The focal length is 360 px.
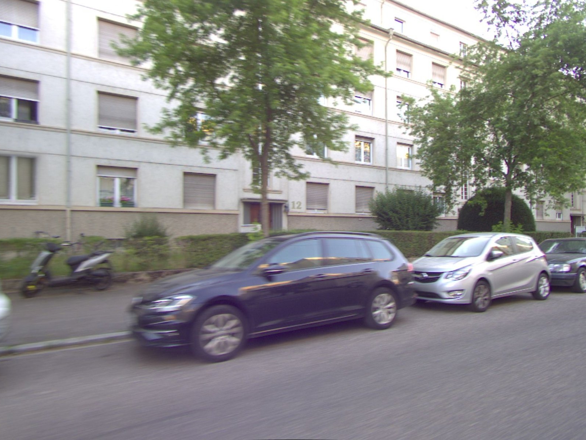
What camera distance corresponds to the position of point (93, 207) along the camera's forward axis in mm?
15113

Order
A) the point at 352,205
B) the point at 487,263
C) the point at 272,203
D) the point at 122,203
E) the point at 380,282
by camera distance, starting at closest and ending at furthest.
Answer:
the point at 380,282, the point at 487,263, the point at 122,203, the point at 272,203, the point at 352,205

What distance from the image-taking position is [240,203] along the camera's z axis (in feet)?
60.8

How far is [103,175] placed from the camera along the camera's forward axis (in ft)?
52.4

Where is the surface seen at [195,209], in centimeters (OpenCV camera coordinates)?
(-466, -48, 1721)

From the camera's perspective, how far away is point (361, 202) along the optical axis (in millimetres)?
22685

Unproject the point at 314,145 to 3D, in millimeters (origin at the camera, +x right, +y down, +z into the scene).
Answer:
(649, -2230, 11193)

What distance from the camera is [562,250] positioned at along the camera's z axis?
963 cm

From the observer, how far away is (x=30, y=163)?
14.2 meters

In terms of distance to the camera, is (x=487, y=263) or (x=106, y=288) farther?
(x=106, y=288)

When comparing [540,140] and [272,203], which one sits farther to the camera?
[272,203]

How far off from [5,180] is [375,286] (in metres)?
14.9

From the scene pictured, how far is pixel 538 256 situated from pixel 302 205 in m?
13.3

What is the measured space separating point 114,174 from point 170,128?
339 inches

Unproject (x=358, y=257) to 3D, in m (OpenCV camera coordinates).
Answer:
(0.99, 0.55, 5.44)

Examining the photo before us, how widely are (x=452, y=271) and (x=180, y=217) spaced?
1308 cm

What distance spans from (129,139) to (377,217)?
12457 mm

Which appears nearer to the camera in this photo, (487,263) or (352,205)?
(487,263)

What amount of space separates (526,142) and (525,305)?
10.7 m

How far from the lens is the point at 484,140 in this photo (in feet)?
55.0

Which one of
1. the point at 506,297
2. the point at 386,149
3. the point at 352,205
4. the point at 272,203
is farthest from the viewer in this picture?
the point at 386,149

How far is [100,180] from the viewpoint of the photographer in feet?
52.1

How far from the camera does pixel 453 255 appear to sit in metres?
7.08
